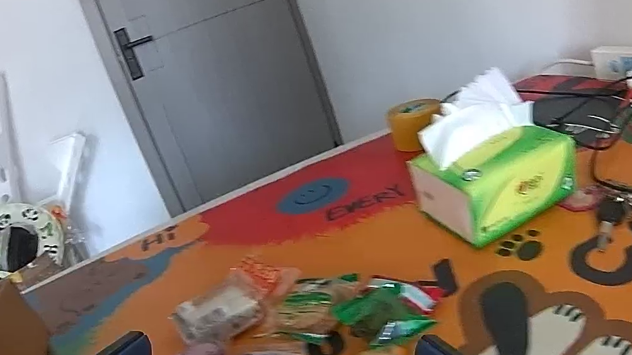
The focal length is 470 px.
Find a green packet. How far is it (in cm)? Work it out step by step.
Location: (380, 318)
Edge pixels: (363, 338), (400, 298)
Apparent size = sqrt((400 - 363)^2 + (338 - 298)^2) = 54 px
Actual size ≈ 3.7 cm
Depth = focal length * actual size / apparent size = 470 * 3.7 / 54 = 32.2 cm
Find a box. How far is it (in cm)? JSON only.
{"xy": [517, 173], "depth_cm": 35.7}
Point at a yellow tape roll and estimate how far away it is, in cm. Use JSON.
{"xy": [411, 116], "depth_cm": 59.6}
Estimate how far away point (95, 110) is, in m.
1.863
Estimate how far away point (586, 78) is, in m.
0.644
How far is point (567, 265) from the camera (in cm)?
31.6
